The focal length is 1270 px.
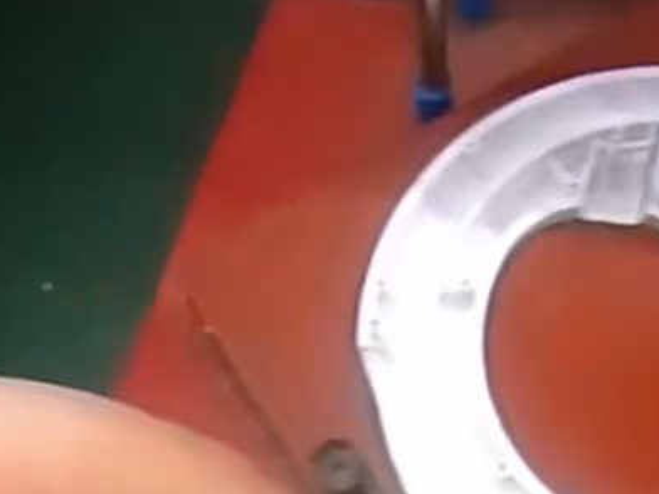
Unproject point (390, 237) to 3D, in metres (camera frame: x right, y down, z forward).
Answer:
(0.013, -0.002, 0.274)

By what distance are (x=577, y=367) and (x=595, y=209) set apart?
38 mm

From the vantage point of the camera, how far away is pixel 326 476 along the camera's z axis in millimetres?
256

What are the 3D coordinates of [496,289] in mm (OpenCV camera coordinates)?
(35, 9, 266)

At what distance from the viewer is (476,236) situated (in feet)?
0.894

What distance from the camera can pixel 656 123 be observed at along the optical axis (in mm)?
279

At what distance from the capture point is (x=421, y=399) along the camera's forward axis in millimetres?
259

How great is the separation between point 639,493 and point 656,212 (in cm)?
6.3

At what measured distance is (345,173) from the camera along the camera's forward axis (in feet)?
1.002

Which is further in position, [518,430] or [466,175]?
[466,175]

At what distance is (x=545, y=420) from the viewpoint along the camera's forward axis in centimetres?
25.1

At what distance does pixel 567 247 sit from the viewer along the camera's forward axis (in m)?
0.272

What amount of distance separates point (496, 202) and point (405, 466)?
62 millimetres

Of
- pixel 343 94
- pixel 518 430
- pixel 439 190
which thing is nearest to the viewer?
pixel 518 430

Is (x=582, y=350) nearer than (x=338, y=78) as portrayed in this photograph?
Yes

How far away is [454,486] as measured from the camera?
25.0cm

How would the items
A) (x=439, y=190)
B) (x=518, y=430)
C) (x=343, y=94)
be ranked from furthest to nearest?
(x=343, y=94) > (x=439, y=190) > (x=518, y=430)

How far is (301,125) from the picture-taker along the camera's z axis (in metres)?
0.319

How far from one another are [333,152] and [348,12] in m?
0.050

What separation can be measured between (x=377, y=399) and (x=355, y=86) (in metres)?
0.096

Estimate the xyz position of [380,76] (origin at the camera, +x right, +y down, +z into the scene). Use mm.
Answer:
(13, -43, 326)

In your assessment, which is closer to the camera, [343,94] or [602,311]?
[602,311]

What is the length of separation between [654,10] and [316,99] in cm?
8.9
